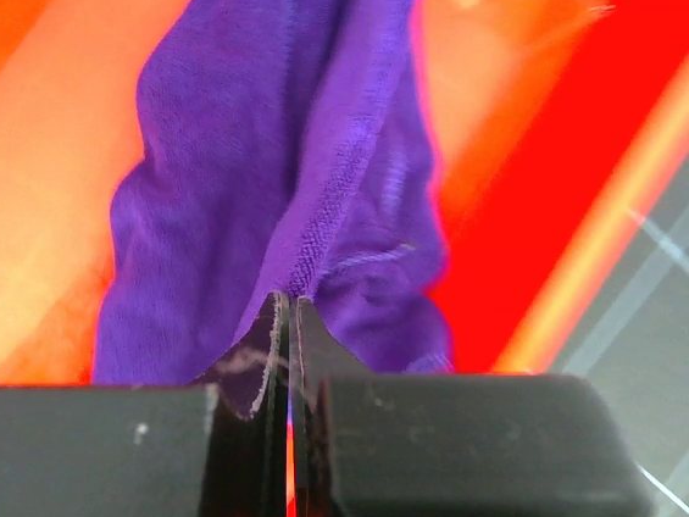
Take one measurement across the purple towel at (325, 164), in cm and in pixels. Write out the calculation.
True size ≈ 13.2 cm
Edges: (132, 173), (430, 160)
Apparent size = √((430 − 132)² + (173 − 160)²) = 298 px
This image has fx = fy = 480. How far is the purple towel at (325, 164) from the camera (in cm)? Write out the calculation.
Distance from the camera = focal length × true size ÷ apparent size = 480 × 13.2 ÷ 298 = 21.3 cm
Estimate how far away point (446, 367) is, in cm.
18.7
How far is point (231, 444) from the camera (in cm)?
4.4
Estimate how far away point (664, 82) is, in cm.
18.6
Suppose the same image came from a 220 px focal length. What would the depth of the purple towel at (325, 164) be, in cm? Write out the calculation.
Distance from the camera = focal length × true size ÷ apparent size = 220 × 13.2 ÷ 298 = 9.7 cm
